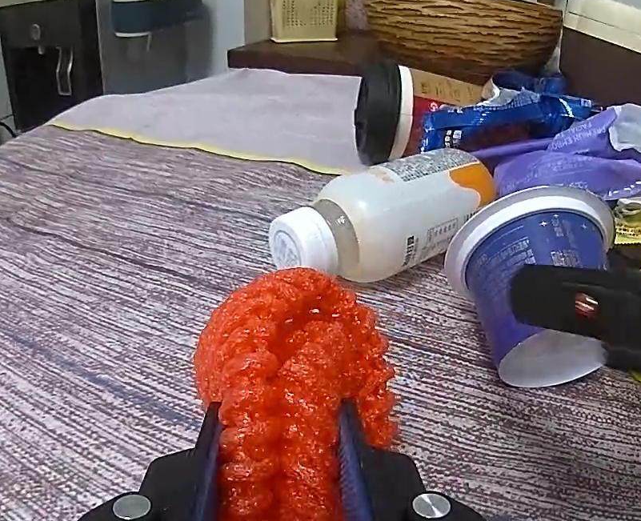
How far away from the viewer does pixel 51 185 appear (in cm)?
36.2

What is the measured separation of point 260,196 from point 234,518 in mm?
286

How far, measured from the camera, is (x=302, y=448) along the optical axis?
9.7cm

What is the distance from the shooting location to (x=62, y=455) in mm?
171

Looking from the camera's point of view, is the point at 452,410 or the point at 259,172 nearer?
the point at 452,410

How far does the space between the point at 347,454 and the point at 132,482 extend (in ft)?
0.386

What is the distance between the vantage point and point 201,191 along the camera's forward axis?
13.89 inches

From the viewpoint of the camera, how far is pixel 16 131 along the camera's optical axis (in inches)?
37.79

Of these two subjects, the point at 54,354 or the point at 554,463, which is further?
the point at 54,354

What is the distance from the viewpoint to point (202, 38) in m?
0.959

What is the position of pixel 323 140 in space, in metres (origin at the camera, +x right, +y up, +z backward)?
(0.004, 0.108, -0.436)

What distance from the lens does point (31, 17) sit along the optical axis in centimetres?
75.7

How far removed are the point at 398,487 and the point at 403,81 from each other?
1.089ft

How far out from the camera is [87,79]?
0.795 m

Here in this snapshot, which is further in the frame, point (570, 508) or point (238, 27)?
point (238, 27)

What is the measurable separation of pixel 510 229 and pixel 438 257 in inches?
3.93

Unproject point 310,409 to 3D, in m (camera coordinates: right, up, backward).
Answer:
(-0.002, -0.032, -0.102)

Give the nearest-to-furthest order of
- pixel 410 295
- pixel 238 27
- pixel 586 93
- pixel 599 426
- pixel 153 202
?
pixel 599 426, pixel 410 295, pixel 153 202, pixel 586 93, pixel 238 27

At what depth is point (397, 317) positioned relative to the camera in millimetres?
255

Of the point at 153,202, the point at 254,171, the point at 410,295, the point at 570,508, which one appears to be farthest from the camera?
the point at 254,171

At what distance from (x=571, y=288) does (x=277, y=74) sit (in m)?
0.566

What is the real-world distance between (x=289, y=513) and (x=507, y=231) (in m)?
0.159

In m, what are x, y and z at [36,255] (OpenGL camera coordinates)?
(-0.183, 0.005, -0.281)
